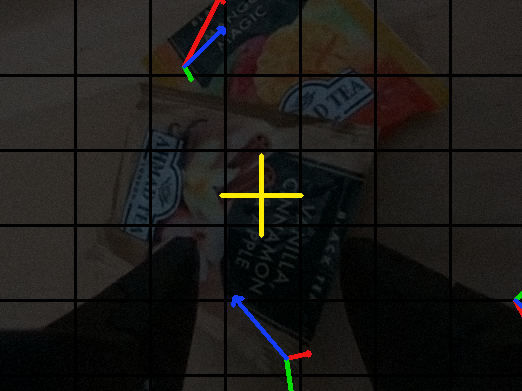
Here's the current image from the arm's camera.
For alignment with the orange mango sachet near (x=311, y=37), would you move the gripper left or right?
right
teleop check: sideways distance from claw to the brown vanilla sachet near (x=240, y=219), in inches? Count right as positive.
-0.3
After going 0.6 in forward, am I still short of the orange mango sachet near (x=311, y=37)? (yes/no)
Yes
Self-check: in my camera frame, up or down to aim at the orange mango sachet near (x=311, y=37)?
up
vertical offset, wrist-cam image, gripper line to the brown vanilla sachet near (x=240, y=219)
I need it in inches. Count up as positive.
0.3
